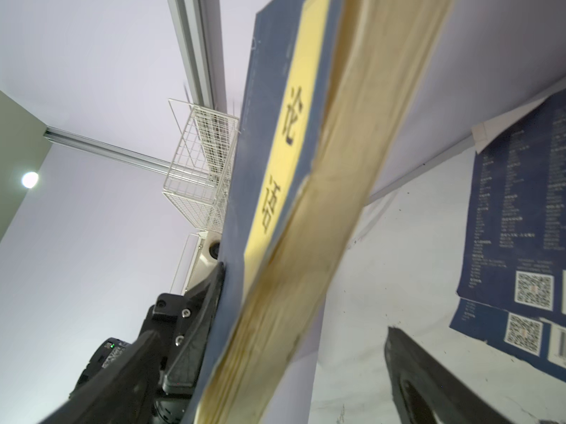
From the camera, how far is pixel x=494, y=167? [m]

about 0.260 meters

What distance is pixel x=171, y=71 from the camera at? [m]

about 0.364 meters

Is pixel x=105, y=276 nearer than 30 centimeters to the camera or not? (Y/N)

N

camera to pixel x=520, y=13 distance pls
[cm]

about 22.2 centimeters

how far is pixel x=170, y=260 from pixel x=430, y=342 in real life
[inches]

about 25.0 inches

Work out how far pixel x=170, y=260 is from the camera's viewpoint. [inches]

about 26.9 inches

